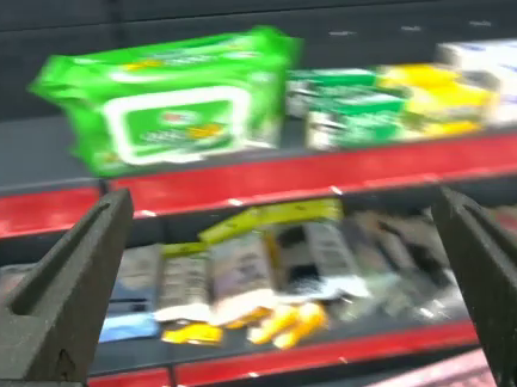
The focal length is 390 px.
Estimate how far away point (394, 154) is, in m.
0.428
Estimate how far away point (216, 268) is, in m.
0.854
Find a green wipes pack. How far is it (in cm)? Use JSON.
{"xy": [176, 102], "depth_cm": 34.1}
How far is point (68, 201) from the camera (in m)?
0.392
